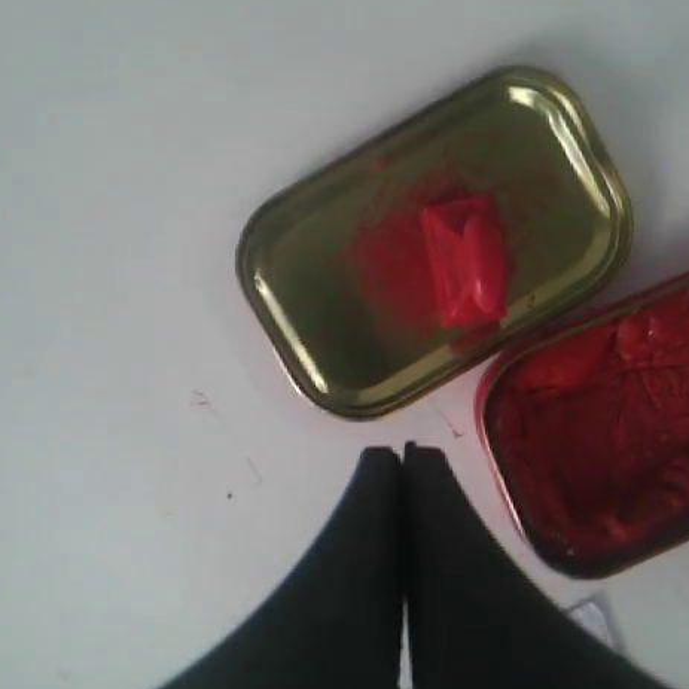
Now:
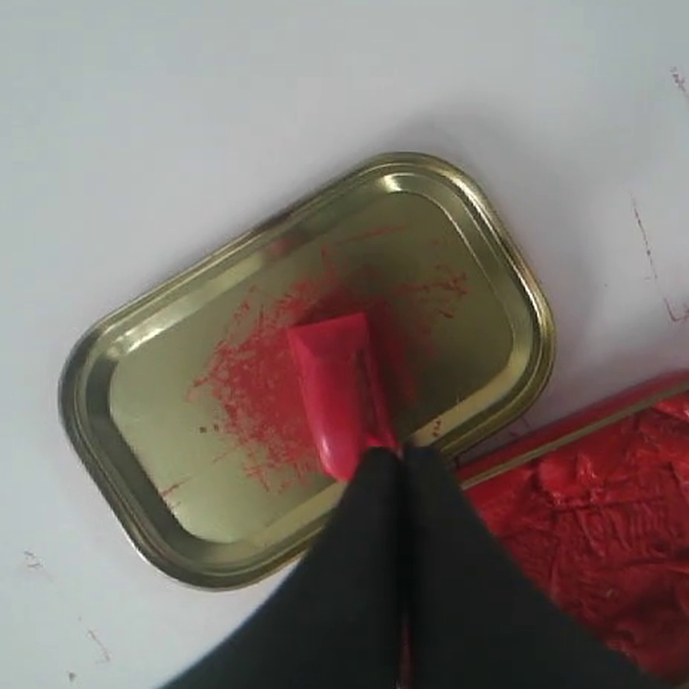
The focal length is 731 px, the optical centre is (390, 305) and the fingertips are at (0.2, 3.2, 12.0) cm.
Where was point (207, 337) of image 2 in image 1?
[349, 217]
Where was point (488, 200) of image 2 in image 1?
[582, 109]
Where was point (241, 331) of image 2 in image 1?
[377, 213]
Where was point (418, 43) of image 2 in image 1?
out of view
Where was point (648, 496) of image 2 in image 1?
out of view
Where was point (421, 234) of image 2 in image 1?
[524, 138]
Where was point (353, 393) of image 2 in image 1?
[476, 263]
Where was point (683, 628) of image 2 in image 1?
out of view
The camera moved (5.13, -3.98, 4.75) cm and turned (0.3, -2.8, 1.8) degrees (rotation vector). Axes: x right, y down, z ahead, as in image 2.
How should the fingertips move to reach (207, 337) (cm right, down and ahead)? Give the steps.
Match in image 1: (349, 217)
Lens distortion: small
Without the rotation = (349, 217) rotated by (-0.3, 2.8, -1.8) degrees = (382, 222)
Parallax in x = 382 - 207 = 175 px
Pixels from centre = 382 - 390 = -8 px
Depth = (focal length · move right - pixels from centre · move ahead) / parallax = (731 · 5.13 - (-8) · 4.75) / 175 = (3750.03 - (-38)) / 175 = 3788.03 / 175 = 21.6 cm
Right of the camera = (x - centre x) · depth / focal length = (207 - 390) · 21.6 / 731 = -5.4 cm
Down from the camera = (y - centre y) · depth / focal length = (337 - 305) · 21.6 / 731 = 0.9 cm
From the fingertips = (right, down, depth) - fingertips = (-5.4, 0.9, 21.6) - (0.2, 3.2, 12.0) = (-5.6, -2.3, 9.6) cm
Is that point where the fingertips would close? no
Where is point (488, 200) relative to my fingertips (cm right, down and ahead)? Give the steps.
Match in image 1: (582, 109)
Lens distortion: small
Without the rotation = (582, 109) rotated by (-0.3, 2.8, -1.8) degrees = (614, 104)
Parallax in x = 614 - 488 = 126 px
Pixels from centre = 614 - 390 = 224 px
Depth = (focal length · move right - pixels from centre · move ahead) / parallax = (731 · 5.13 - 224 · 4.75) / 126 = (3750.03 - 1064) / 126 = 2686.03 / 126 = 21.3 cm
Right of the camera = (x - centre x) · depth / focal length = (488 - 390) · 21.3 / 731 = 2.9 cm
Down from the camera = (y - centre y) · depth / focal length = (200 - 305) · 21.3 / 731 = -3.1 cm
From the fingertips = (right, down, depth) - fingertips = (2.9, -3.1, 21.3) - (0.2, 3.2, 12.0) = (2.7, -6.3, 9.3) cm
Is that point where the fingertips would close? no
